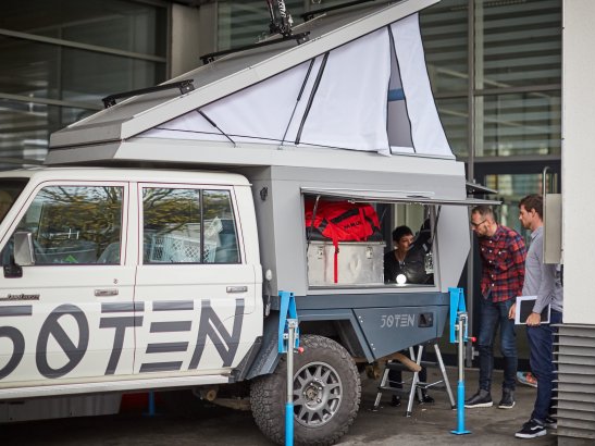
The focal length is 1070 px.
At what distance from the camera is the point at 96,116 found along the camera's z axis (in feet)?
28.0

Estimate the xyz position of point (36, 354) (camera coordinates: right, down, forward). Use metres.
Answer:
(-1.75, 0.88, 7.17)

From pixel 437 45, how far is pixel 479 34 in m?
0.56

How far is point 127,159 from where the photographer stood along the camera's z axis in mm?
7628

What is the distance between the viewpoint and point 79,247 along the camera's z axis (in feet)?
24.4

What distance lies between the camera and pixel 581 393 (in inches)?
310

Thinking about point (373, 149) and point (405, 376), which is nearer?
point (373, 149)

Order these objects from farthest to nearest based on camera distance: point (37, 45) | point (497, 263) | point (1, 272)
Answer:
1. point (37, 45)
2. point (497, 263)
3. point (1, 272)

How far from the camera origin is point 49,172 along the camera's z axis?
7.45m

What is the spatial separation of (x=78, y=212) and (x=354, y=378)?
8.27 feet

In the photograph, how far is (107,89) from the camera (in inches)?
575

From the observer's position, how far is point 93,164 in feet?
26.5

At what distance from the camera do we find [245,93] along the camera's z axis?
820 centimetres

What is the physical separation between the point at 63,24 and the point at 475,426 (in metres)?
8.01

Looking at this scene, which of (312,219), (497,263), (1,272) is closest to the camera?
(1,272)

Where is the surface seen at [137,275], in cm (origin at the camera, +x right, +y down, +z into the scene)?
(-113, 37, 753)

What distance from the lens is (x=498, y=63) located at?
1279 centimetres

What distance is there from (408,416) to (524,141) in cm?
433

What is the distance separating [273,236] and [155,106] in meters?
1.31

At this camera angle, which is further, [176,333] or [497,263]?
[497,263]

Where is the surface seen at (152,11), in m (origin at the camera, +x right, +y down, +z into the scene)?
(-2.06, -3.02, 15.24)

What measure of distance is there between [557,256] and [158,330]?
10.3ft
